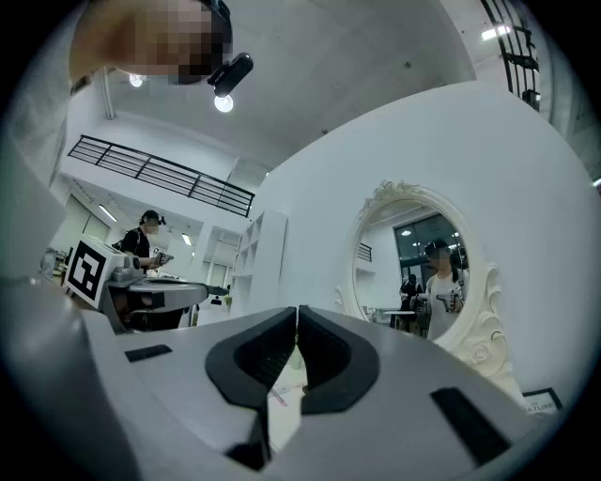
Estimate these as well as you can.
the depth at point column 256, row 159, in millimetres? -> Around 4204 millimetres.
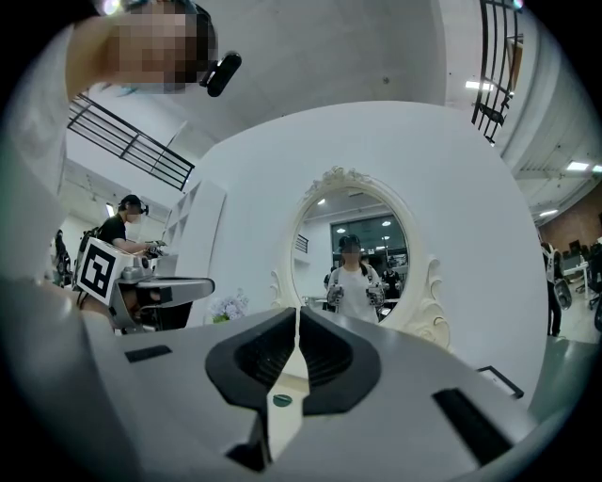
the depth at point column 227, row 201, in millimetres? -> Around 1109 millimetres.
